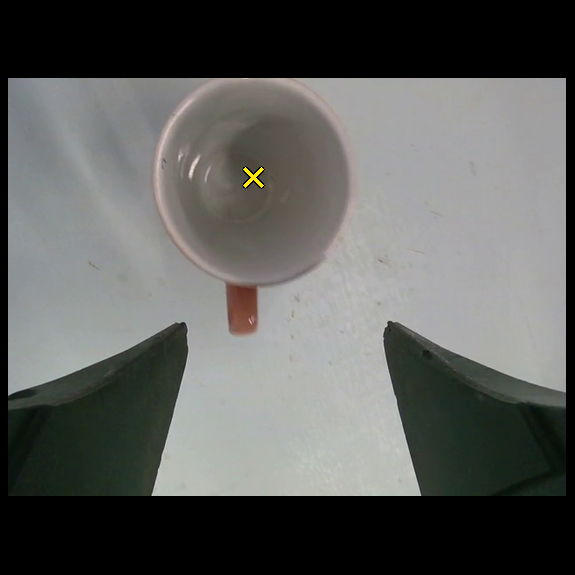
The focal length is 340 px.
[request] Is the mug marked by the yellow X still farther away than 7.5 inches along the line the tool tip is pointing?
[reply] No
